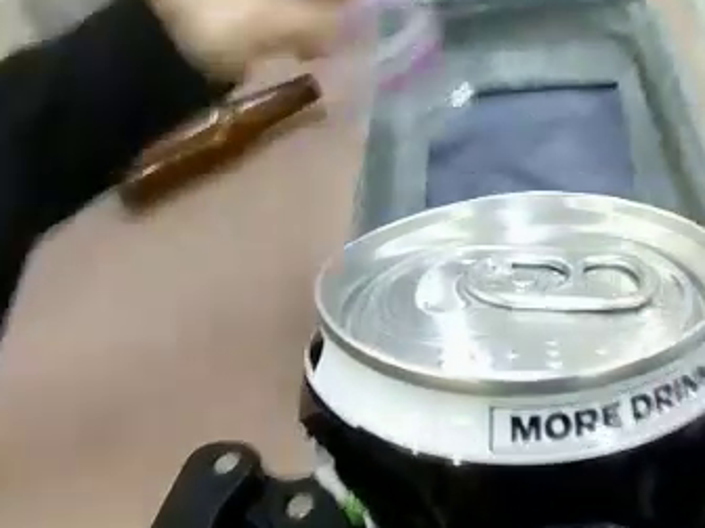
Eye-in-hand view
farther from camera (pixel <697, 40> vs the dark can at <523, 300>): Pixel <697, 40>.
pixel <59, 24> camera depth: 105.2 cm.
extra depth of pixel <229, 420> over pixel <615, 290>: 39.7 cm.
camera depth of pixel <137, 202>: 64.4 cm.
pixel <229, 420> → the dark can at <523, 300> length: 42.2 cm.
